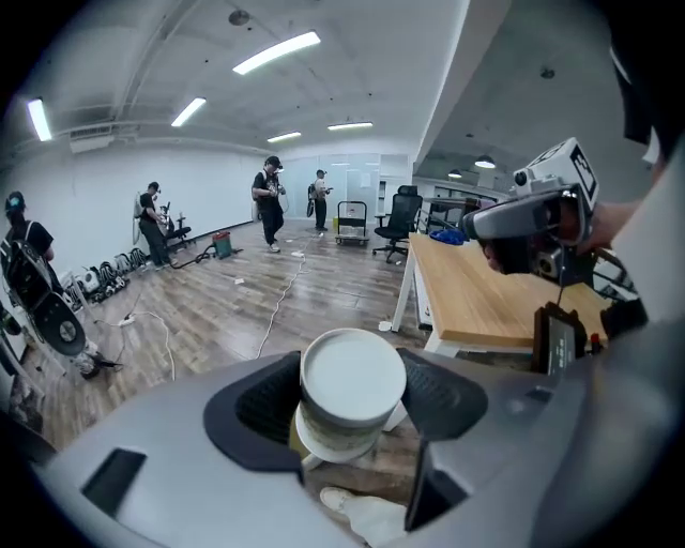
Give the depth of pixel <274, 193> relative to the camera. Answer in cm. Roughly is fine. 230 cm
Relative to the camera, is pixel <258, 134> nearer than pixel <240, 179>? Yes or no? yes
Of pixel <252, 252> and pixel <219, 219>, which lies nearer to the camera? pixel <252, 252>
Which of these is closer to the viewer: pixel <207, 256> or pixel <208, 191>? pixel <207, 256>
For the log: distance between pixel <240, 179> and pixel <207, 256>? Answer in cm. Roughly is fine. 377 cm
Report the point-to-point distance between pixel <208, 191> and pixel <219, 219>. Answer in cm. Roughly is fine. 100 cm
